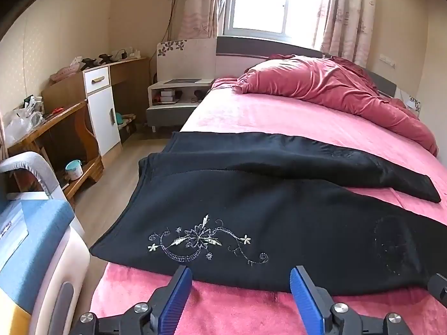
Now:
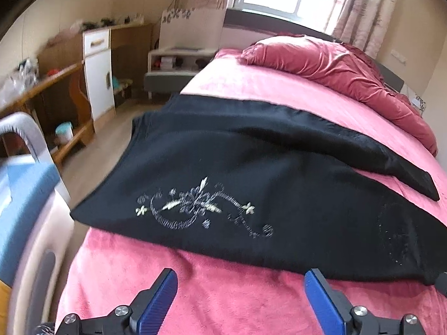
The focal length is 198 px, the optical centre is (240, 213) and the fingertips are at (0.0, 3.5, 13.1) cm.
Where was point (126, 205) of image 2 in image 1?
[138, 243]
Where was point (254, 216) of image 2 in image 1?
[251, 246]
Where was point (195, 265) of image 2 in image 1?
[201, 292]
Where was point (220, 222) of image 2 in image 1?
[221, 253]
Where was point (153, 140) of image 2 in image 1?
[158, 182]
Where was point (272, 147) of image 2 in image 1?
[266, 179]
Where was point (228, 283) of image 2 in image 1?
[231, 305]
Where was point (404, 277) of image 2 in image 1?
[403, 285]
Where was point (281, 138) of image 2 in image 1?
[274, 170]
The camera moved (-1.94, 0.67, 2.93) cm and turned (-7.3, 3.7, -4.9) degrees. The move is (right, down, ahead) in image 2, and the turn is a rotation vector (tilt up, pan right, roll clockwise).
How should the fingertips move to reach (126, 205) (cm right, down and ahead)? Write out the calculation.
Same point in image 1: (138, 243)
Lens distortion: too large to triangulate
Estimated depth ~ 19.6 cm
Right of the camera ~ -12.9 cm
Down from the camera ~ -0.9 cm
From the fingertips = (right, down, depth) - fingertips = (-12.9, -0.9, 19.6) - (0.0, 3.5, 13.1) = (-12.9, -4.4, 6.5) cm
Would closing now pinch that exact spot? no
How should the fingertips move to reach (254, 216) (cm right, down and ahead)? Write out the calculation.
Same point in image 1: (251, 246)
Lens distortion: small
Corrected for the turn = (251, 246) rotated by (7.3, -3.7, 4.9) degrees = (236, 221)
Disparity in x = 236 - 254 = -18 px
Pixels from centre = 236 - 240 = -4 px
Depth = (focal length * move right - pixels from centre * move ahead) / disparity = (198 * (-1.94) - (-4) * 2.93) / (-18) = (-384.12 - (-11.72)) / (-18) = -372.4 / (-18) = 20.7 cm
Right of the camera = (x - centre x) * depth / focal length = (254 - 240) * 20.7 / 198 = 1.5 cm
Down from the camera = (y - centre y) * depth / focal length = (216 - 213) * 20.7 / 198 = 0.3 cm
From the fingertips = (right, down, depth) - fingertips = (1.5, 0.3, 20.7) - (0.0, 3.5, 13.1) = (1.5, -3.2, 7.6) cm
Would closing now pinch that exact spot? no
